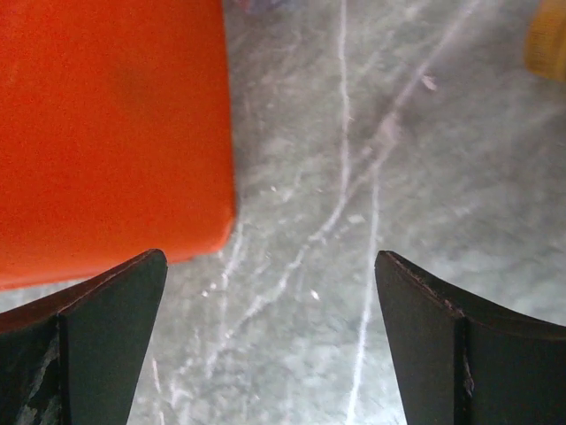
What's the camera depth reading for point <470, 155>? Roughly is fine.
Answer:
The z-distance from the camera to point <470, 155> is 20 cm.
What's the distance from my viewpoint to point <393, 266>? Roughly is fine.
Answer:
In camera coordinates, point <393, 266> has a depth of 12 cm.
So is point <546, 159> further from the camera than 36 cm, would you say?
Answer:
Nope
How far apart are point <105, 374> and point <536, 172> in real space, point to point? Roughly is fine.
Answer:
Straight-line distance, point <105, 374> to point <536, 172>: 19 cm.
